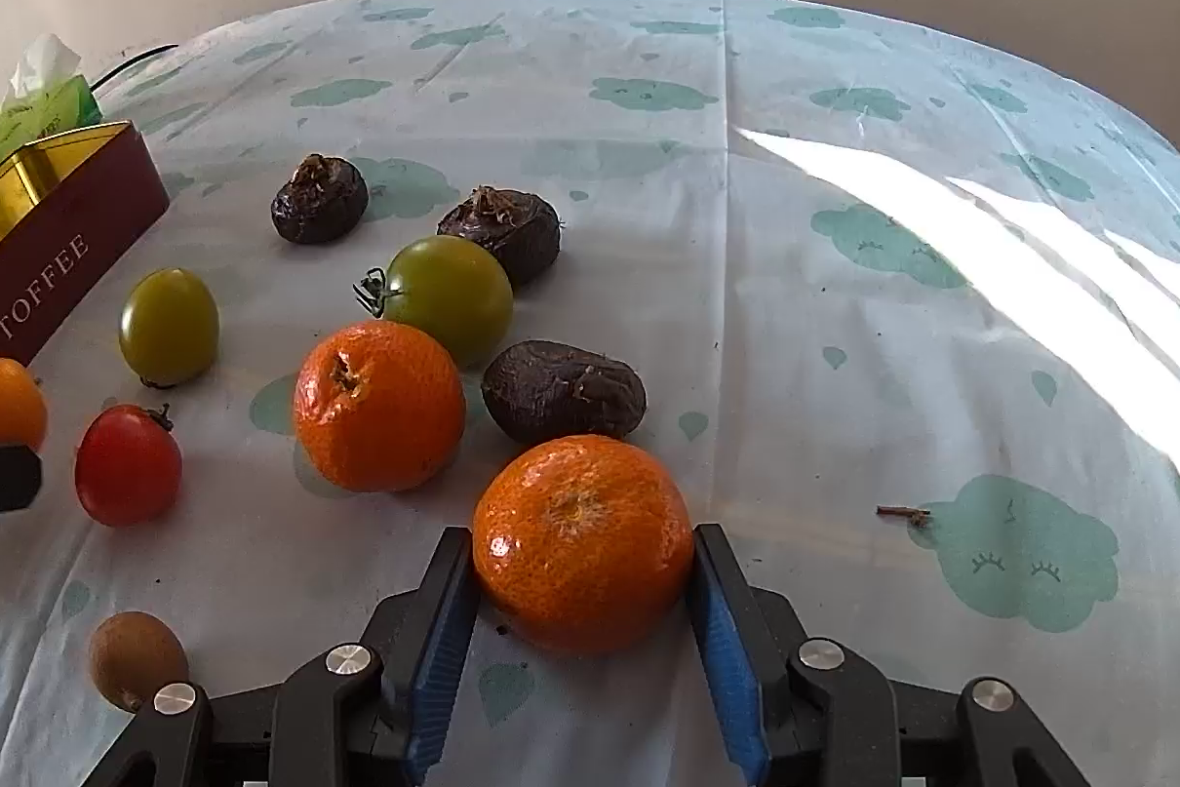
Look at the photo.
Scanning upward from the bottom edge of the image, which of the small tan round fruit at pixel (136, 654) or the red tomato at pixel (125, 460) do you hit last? the red tomato
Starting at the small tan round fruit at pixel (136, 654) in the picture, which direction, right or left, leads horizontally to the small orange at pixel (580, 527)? right
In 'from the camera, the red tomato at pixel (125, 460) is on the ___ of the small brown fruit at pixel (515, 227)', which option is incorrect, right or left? right
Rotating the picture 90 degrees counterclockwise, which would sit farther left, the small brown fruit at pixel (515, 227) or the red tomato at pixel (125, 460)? the small brown fruit
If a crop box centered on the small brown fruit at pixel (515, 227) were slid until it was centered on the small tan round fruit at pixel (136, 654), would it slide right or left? left
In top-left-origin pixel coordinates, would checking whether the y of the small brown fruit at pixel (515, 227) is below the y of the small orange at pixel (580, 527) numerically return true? yes
